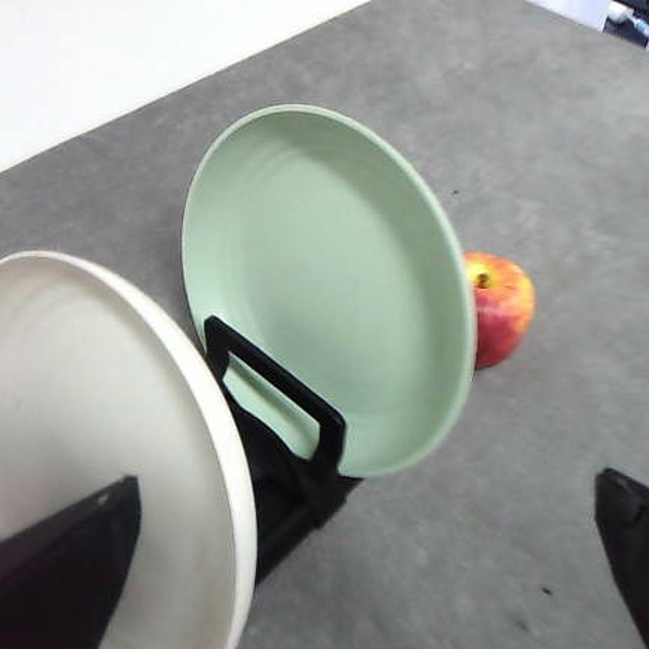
Tell me the sideways offset of the yellow plate located at (78, 430) relative to the end effector. Give it in cm.

My estimate is 13.7 cm to the left.

How far should I advance the hand so its fingertips are level with the apple located at (500, 304)? Give it in cm.

The apple located at (500, 304) is 30.6 cm ahead.

Estimate how much forward motion is left before the fingertips come level with the yellow plate located at (78, 430). Give it in cm.

17.3 cm forward.

Please say distance from gripper finger tip until the rack located at (279, 447). Give it in cm.

Distance is 27.1 cm.

How far do I need to slide sideways to line up with the apple located at (500, 304)? Give it in cm.

I'd say 8.5 cm to the right.

